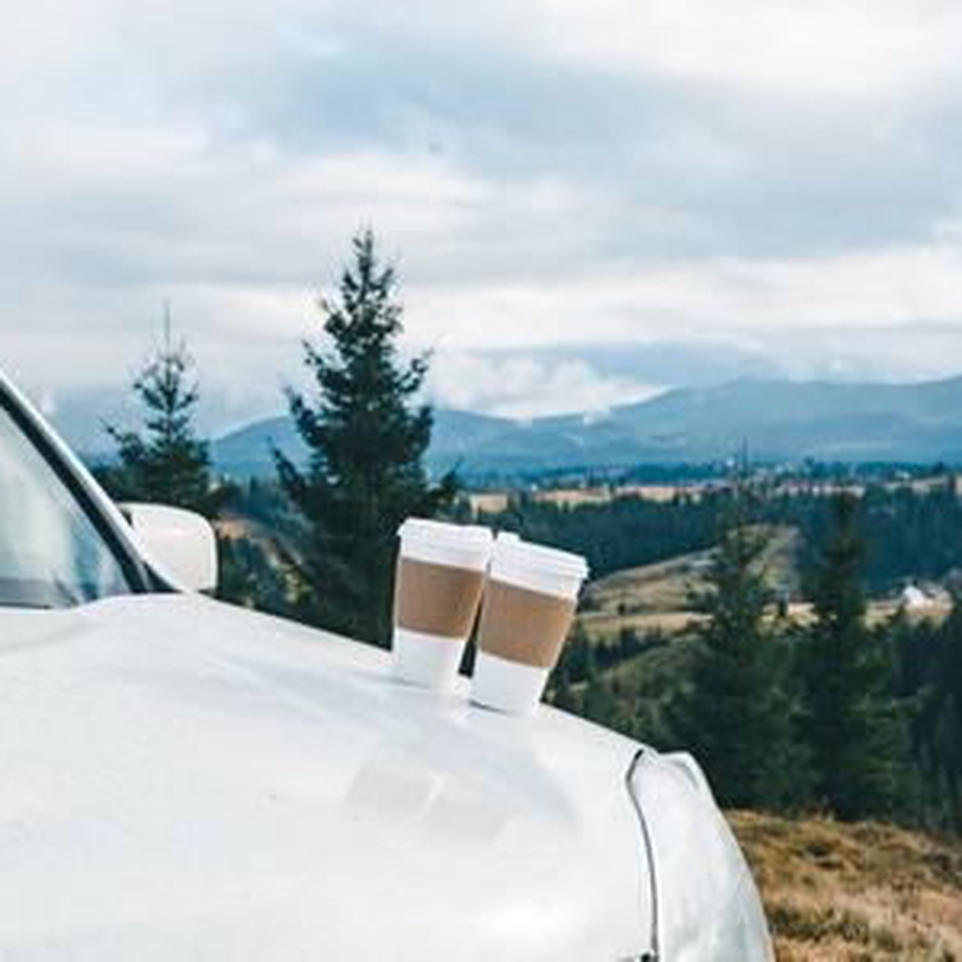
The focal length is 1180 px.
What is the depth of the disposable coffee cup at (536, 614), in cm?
191.5
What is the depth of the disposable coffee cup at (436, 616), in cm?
201.4
